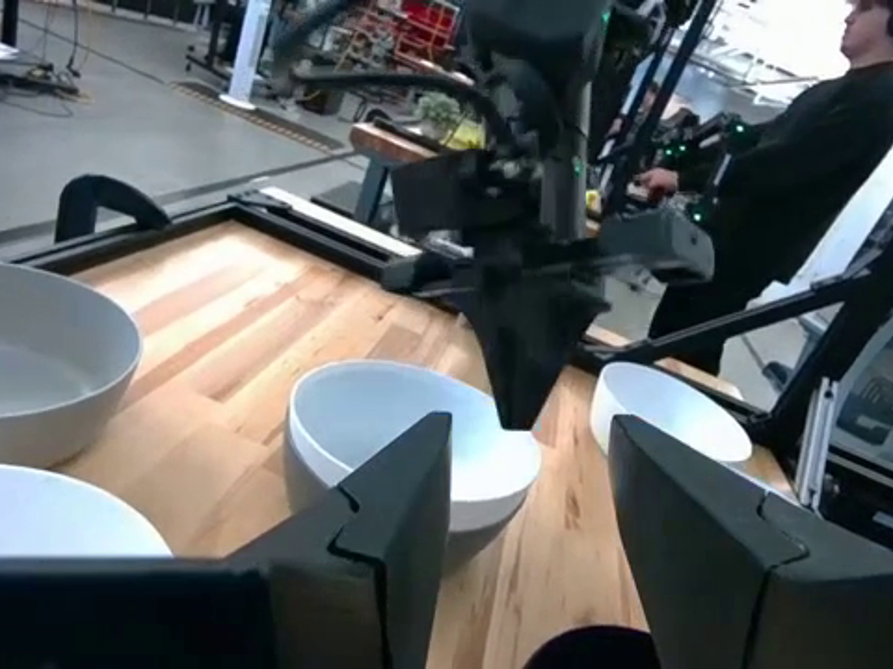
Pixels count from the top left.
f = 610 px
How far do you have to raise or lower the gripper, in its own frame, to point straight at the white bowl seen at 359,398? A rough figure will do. 5 in down
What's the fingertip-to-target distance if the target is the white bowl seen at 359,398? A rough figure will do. approximately 13 in
